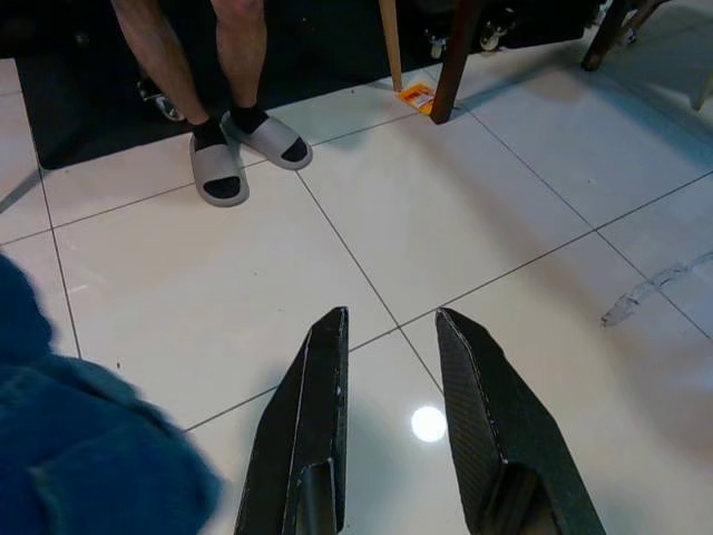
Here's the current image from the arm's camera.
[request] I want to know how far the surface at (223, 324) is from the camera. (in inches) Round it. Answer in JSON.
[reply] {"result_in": 35}
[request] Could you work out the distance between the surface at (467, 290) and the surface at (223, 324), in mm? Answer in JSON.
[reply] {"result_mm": 501}
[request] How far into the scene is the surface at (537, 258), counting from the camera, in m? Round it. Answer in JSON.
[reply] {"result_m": 1.01}
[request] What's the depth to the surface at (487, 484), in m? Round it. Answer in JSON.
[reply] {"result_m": 0.07}
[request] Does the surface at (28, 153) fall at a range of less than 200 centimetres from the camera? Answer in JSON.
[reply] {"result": true}
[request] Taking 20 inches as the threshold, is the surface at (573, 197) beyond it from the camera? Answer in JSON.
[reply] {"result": true}
